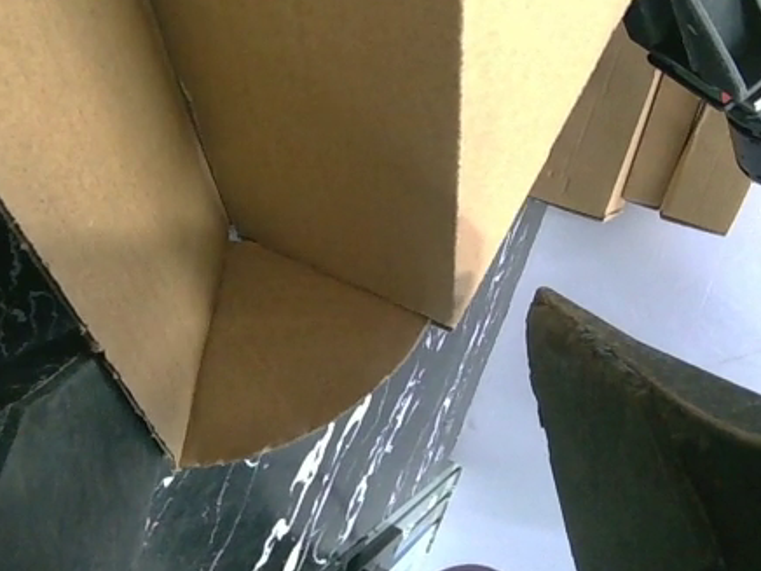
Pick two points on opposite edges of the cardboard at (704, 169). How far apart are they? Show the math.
Real span ≈ 5.1 cm
Edges: (681, 160), (747, 187)
Apparent span = √((747 − 681)² + (187 − 160)²) = 71 px
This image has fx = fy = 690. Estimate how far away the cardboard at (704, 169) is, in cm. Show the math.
Depth = focal length × real span / apparent span = 690 × 5.1 / 71 = 49.6 cm
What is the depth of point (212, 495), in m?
0.221
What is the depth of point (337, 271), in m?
0.150
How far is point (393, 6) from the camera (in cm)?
8.5
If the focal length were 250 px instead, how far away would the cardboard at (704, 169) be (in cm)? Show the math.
Depth = focal length × real span / apparent span = 250 × 5.1 / 71 = 18.0 cm
